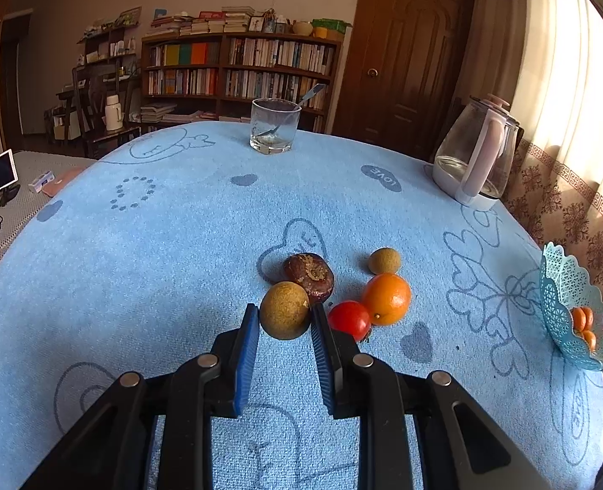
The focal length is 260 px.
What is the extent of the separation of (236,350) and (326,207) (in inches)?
8.70

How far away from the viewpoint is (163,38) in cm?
135.0

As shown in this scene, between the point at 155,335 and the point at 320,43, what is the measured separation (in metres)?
1.88

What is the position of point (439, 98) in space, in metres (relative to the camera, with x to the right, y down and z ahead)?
(1.070, -1.099, 1.545)

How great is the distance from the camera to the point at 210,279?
0.18 metres

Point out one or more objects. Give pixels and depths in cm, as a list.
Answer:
- dark brown fruit [309, 276]: 17.9 cm
- red tomato [349, 320]: 15.6 cm
- spoon [312, 93]: 31.4 cm
- brownish-green round fruit [285, 310]: 11.3 cm

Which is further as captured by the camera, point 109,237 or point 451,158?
point 451,158

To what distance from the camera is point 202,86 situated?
1.66 metres

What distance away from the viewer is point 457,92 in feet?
4.23

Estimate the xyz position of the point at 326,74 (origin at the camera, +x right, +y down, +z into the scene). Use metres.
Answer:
(0.190, -1.153, 1.485)

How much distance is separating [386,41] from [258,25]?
91.7 centimetres

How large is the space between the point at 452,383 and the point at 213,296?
156mm

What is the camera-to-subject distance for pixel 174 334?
144 mm

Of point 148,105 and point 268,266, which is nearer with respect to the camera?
point 268,266

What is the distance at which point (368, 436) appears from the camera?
0.05 meters

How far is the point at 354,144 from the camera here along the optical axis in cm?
46.8

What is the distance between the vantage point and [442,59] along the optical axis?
4.441ft

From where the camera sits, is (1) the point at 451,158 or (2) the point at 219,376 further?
(1) the point at 451,158
